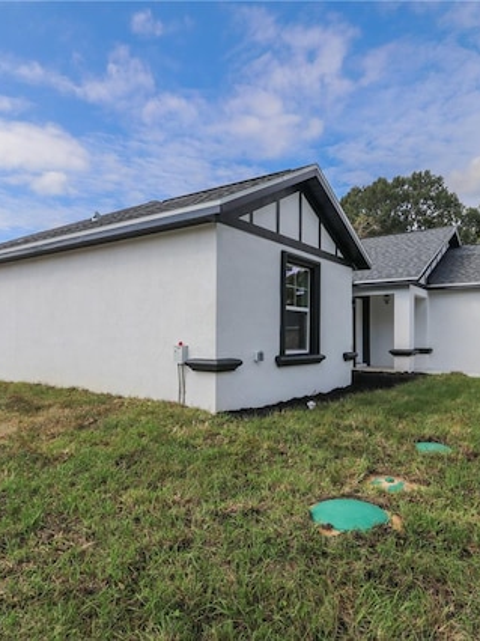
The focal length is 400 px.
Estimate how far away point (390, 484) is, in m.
3.60
